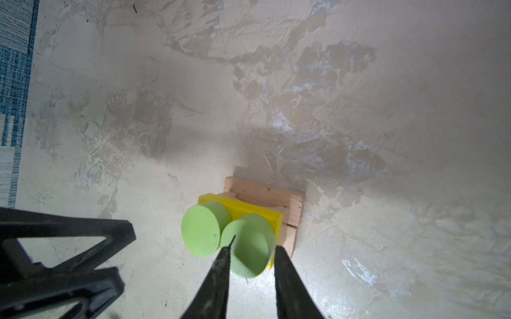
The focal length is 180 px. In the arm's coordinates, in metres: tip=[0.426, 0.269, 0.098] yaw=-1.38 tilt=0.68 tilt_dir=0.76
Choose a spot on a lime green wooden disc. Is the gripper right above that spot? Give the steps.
Lime green wooden disc: at (206, 218)
Where the gripper would land: (252, 257)
Error right in the image ≈ -0.031 m
Error up in the image ≈ 0.016 m
Image right, in the arm's axes = (cos(yaw), sin(yaw)) = (cos(-1.38), sin(-1.38)) = (0.190, -0.982)
Image up, in the arm's axes = (-sin(yaw), cos(yaw)) = (0.982, 0.190)
Move = error right * image right + error up * image up = -0.031 * (0.190, -0.982) + 0.016 * (0.982, 0.190) = (0.010, 0.033) m
New position = tip + move = (0.426, 0.269) + (0.010, 0.033) = (0.436, 0.302) m
Length of the move = sqrt(0.010^2 + 0.033^2) = 0.034 m
Lined up (within 0.02 m)? 0.034 >= 0.02, so no
